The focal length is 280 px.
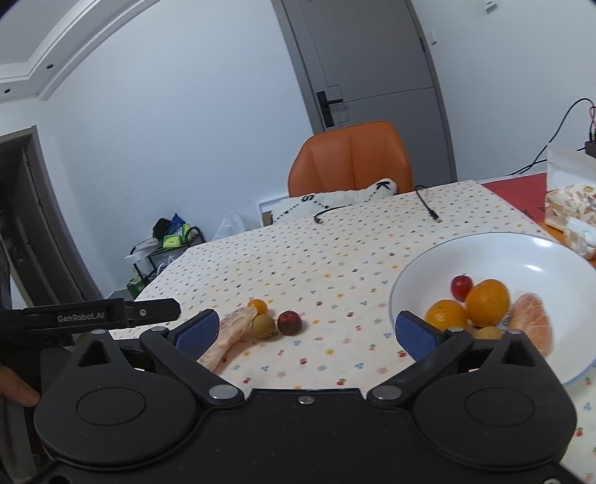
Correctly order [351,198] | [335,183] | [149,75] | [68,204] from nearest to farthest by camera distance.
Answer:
[351,198] → [335,183] → [149,75] → [68,204]

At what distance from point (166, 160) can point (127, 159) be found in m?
0.385

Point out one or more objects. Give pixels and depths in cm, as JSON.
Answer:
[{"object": "white plate", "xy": [484, 245], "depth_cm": 25.5}]

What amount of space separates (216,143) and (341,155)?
1097 mm

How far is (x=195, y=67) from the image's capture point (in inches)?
58.71

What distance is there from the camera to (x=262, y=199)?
1870 mm

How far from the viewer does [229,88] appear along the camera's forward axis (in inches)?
61.36

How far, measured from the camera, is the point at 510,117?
2.741 feet

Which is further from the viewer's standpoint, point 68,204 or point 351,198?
point 68,204

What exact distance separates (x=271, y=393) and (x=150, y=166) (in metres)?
2.198

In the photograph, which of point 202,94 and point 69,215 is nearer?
point 202,94

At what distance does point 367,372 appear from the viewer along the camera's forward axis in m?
0.207

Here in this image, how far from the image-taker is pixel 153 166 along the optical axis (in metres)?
1.811

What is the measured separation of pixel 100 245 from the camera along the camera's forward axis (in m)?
2.146

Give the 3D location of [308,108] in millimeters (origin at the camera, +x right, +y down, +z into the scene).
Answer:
(12, -855, 1584)

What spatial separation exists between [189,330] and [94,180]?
261.5 cm

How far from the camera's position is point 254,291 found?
382 millimetres

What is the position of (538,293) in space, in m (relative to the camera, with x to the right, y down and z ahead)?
(0.220, 0.045, 0.192)
